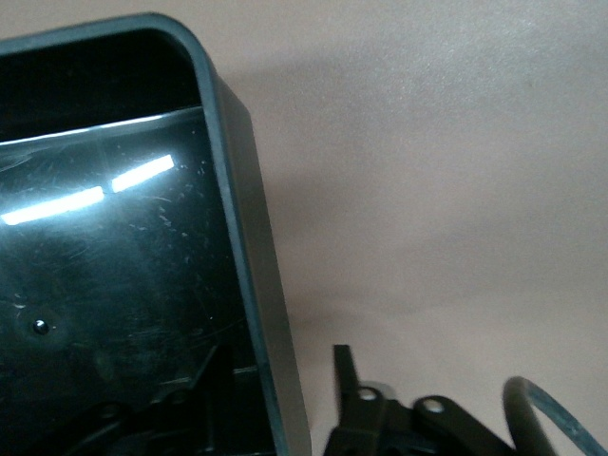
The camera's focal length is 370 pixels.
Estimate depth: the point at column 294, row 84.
Close to 191 millimetres.
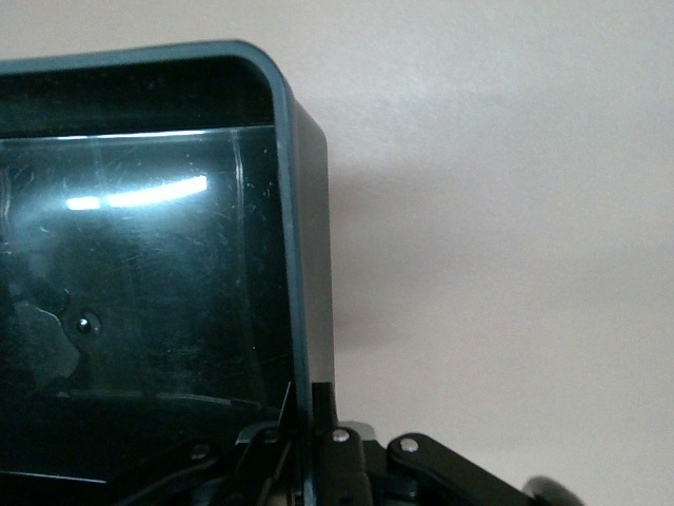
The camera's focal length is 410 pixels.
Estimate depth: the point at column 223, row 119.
Close to 187 millimetres.
